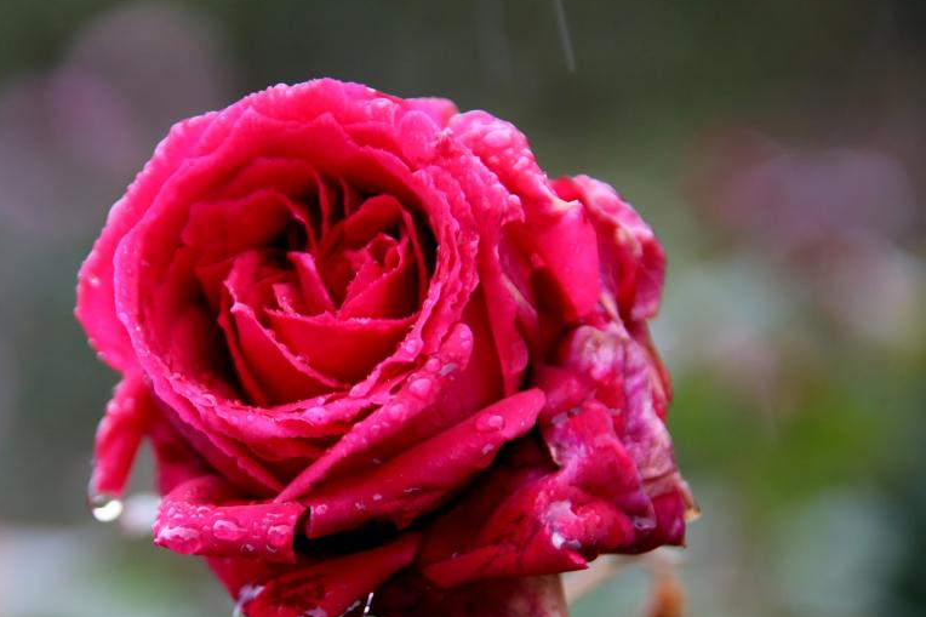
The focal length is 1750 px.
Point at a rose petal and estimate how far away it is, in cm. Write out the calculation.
Location: (419, 470)
Opposite edges: (306, 530), (542, 406)
Size in pixels = √((542 - 306)² + (530 - 406)²) = 267 px
Real size ≈ 3.4 cm
Distance = focal length · real size / size in pixels = 1750 · 3.4 / 267 = 22.3 cm
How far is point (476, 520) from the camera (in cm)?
23.3
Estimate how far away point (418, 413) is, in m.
0.223
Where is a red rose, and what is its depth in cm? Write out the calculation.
Location: (386, 369)
Opposite edges: (147, 165), (604, 552)
Size in pixels = √((604 - 147)² + (552 - 165)²) = 599 px
Real size ≈ 8.0 cm
Distance = focal length · real size / size in pixels = 1750 · 8.0 / 599 = 23.4 cm
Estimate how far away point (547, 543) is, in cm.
22.2
